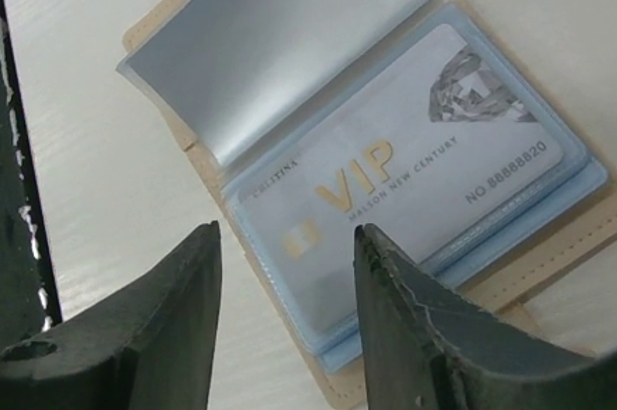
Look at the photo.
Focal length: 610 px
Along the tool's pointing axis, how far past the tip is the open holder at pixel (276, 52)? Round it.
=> 8 cm
